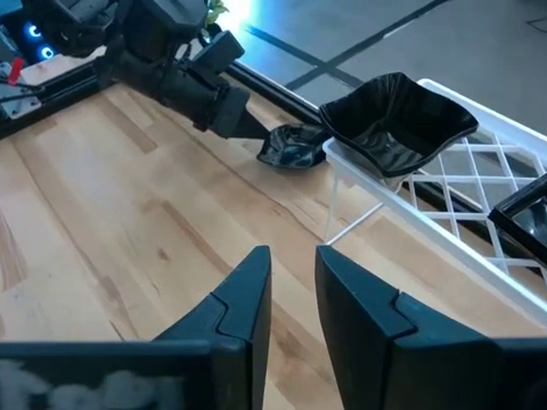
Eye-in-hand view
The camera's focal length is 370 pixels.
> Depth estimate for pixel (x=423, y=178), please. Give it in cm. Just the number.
29.3
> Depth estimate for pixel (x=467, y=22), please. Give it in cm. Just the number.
233.5
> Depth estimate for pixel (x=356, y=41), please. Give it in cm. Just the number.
228.6
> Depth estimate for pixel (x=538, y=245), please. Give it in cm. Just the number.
23.0
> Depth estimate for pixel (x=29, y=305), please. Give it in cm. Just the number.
39.8
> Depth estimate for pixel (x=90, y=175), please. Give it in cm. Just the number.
51.5
